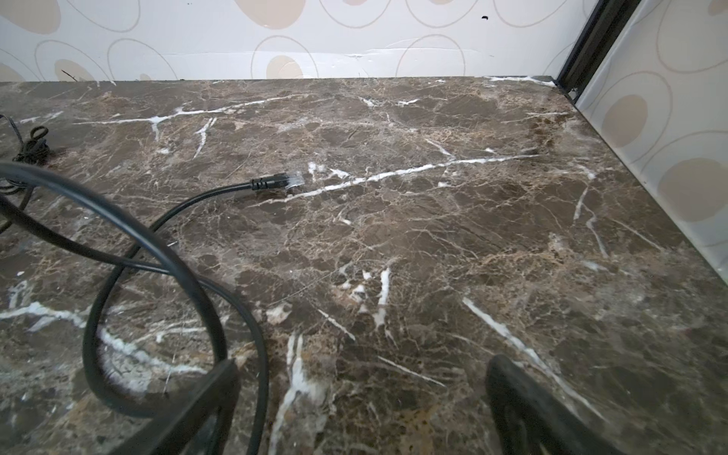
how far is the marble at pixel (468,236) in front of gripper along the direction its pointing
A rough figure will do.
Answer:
0.11 m
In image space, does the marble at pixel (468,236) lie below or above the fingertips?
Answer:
above
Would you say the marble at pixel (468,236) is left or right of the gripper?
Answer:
right
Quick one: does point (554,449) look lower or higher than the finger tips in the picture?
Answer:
lower
